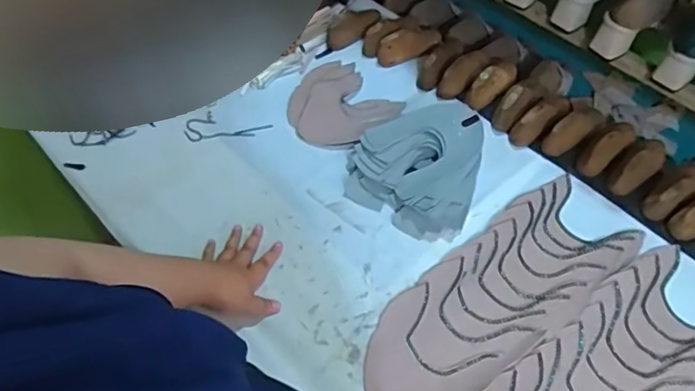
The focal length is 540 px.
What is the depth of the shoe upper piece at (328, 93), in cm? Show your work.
Edges: (310, 70), (381, 124)
True size ~ 16.1 cm
Size in the image = sqrt((381 - 310)**2 + (124 - 70)**2) = 89 px
Distance from the camera = focal length * true size / size in the image = 540 * 16.1 / 89 = 97.7 cm
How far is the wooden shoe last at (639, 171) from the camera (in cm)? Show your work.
Edges: (608, 189), (662, 143)
True size ~ 11.2 cm
Size in the image = sqrt((662 - 608)**2 + (189 - 143)**2) = 71 px
Distance from the camera = focal length * true size / size in the image = 540 * 11.2 / 71 = 85.2 cm
